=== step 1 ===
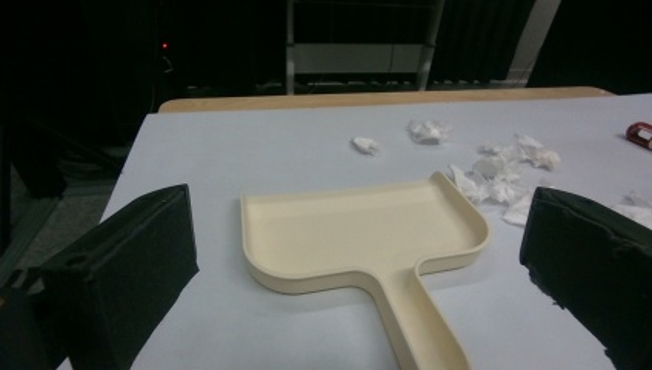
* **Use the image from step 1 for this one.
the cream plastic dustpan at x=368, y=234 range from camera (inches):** 9.7
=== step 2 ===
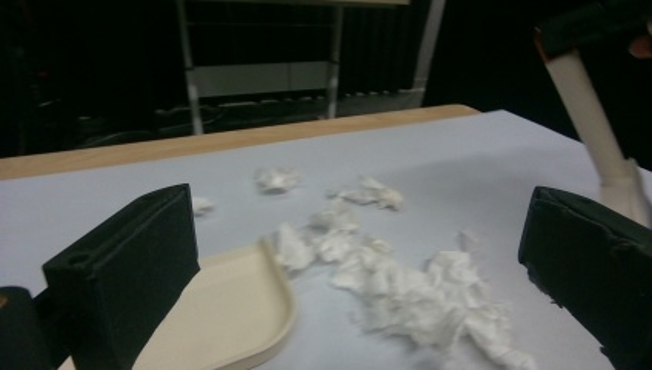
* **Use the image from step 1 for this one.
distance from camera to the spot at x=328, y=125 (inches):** 15.5
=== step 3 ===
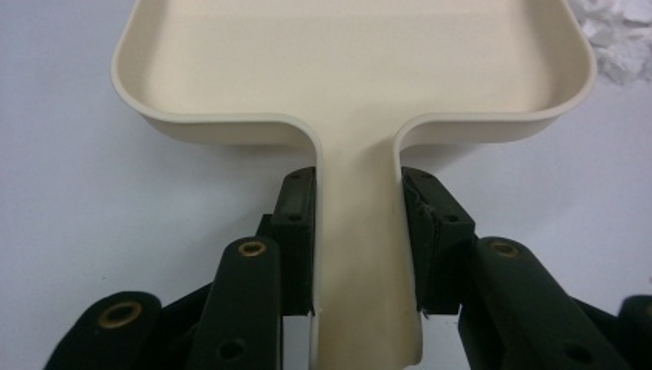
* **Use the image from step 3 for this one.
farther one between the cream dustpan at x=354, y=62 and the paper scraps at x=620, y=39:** paper scraps
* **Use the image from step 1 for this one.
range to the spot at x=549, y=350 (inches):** 7.2
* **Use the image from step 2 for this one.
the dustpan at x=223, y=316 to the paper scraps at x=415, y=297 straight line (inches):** 5.1
